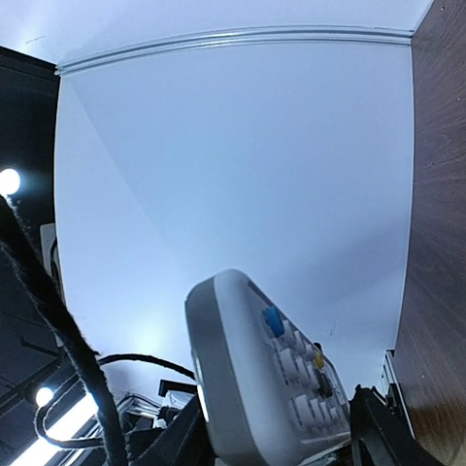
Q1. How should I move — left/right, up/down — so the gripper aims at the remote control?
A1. The sideways and vertical offset from the gripper's axis to the remote control is 0 cm to the left and 2 cm up.

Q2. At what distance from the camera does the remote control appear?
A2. The image puts the remote control at a depth of 7 cm.

